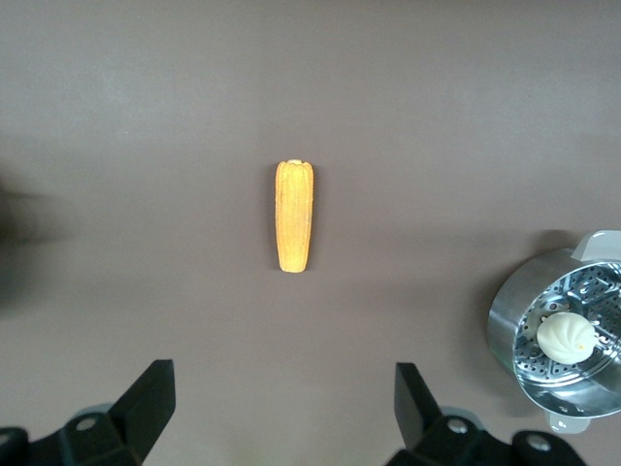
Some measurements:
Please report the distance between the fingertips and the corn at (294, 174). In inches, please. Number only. 14.0
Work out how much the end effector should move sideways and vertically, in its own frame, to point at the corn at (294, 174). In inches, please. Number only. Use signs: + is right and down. -0.4, -3.9
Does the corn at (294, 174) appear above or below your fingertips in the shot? above
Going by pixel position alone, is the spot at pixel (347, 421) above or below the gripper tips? below
